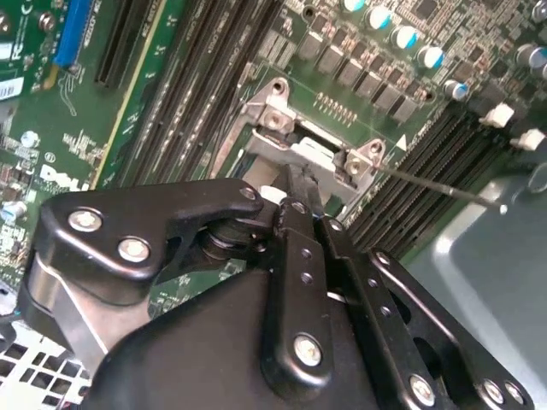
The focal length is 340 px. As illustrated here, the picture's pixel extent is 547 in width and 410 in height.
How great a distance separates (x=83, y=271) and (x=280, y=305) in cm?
3.9

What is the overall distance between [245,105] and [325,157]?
4.6cm

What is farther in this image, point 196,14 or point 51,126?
point 51,126

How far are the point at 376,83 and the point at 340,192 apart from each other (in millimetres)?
55

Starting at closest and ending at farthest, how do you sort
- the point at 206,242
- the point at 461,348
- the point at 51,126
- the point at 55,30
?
the point at 461,348
the point at 206,242
the point at 55,30
the point at 51,126

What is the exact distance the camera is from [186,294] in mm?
218

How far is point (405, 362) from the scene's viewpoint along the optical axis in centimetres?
7.0

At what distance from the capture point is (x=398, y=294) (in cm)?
10.6

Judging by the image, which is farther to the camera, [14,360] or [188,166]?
[14,360]

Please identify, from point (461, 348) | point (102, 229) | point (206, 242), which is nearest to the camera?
point (102, 229)

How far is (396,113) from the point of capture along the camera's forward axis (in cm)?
15.5

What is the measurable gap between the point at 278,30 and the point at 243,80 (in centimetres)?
2.6

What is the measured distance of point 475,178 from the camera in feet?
0.581

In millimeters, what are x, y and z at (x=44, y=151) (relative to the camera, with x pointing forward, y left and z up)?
(172, 117, 27)

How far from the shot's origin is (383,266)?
0.113 m

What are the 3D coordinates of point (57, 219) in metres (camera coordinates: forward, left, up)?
(0.066, 0.042, -0.003)

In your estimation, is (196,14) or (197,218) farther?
(196,14)

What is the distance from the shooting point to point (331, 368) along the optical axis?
61mm

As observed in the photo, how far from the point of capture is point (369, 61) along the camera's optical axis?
0.150m

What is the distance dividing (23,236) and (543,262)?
26.7cm

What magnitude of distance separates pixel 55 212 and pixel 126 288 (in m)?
0.021

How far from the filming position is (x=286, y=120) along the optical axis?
0.159 meters

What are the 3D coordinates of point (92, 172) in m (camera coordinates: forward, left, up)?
(0.177, 0.095, 0.016)
